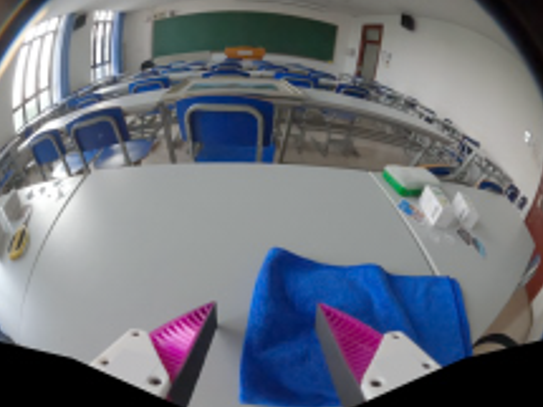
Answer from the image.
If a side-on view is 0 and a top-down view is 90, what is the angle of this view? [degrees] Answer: 39
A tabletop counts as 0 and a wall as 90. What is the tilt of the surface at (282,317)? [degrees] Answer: 26
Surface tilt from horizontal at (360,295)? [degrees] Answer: 1
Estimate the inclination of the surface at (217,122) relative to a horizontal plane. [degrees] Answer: 80
